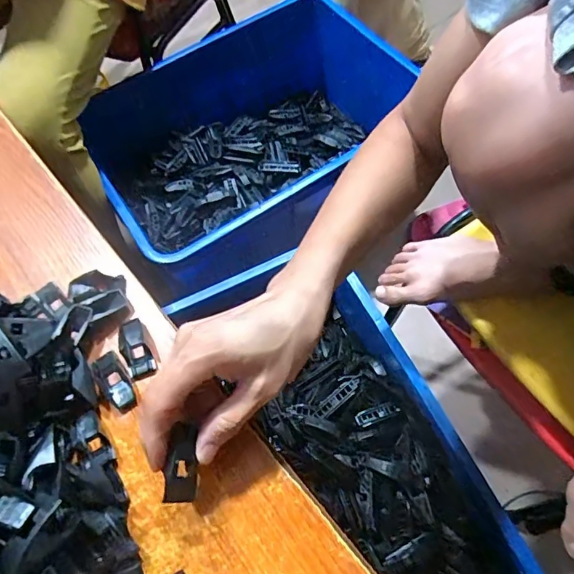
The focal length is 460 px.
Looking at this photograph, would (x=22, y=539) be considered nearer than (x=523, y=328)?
Yes

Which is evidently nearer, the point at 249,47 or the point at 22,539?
the point at 22,539

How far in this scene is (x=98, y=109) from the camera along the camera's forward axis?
88.1cm

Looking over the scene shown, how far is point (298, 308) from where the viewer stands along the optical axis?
27.4 centimetres

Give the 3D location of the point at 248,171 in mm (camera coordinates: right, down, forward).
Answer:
(-67, -200, 802)

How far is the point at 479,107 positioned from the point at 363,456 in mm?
482

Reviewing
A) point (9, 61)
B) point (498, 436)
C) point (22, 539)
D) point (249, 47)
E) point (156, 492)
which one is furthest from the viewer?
point (249, 47)

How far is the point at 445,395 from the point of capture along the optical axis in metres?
0.87

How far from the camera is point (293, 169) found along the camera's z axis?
2.631 feet

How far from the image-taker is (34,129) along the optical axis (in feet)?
2.06

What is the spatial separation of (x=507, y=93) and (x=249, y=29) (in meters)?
0.87

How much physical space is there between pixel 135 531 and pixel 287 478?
96 millimetres

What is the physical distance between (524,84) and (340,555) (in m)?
0.26

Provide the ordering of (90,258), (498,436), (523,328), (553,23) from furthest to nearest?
(498,436) > (523,328) > (90,258) > (553,23)

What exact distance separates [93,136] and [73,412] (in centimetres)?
74.5

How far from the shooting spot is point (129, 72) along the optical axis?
1.22 meters

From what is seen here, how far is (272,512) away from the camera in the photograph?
0.28m

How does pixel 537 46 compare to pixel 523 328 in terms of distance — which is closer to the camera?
pixel 537 46

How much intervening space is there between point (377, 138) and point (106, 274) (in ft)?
0.80

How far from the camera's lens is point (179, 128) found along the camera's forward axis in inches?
39.80

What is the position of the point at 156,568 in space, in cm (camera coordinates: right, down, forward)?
(-7.6, 16.3, 26.9)

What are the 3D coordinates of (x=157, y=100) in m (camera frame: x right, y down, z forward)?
(-0.262, -0.377, 0.938)

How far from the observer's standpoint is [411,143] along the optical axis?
355mm
